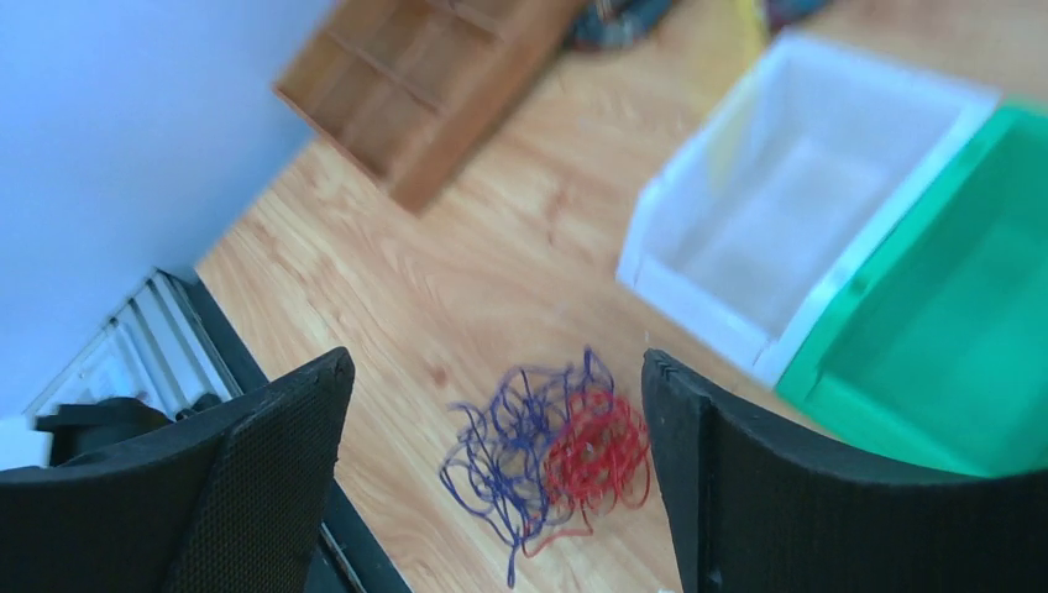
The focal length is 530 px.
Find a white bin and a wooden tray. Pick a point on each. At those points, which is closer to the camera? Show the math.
White bin: at (780, 194), depth ≈ 37.3 cm
Wooden tray: at (413, 68), depth ≈ 50.4 cm
Compare the depths: 37.3 < 50.4
Closer to the camera: white bin
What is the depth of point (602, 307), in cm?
39.1
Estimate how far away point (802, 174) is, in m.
0.37
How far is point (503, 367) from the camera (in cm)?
40.2
